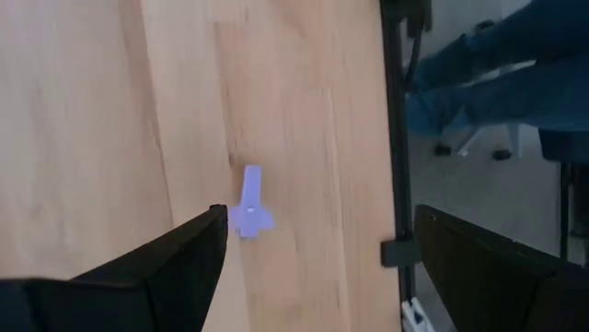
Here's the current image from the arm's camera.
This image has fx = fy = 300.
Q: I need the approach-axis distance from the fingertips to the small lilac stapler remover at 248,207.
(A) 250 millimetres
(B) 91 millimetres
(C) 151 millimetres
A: B
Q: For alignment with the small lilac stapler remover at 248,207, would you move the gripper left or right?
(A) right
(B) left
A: B
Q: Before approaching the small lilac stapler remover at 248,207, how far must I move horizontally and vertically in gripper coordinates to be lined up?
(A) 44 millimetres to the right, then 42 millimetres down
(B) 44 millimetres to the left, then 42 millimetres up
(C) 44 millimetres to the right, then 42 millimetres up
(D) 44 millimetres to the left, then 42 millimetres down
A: D
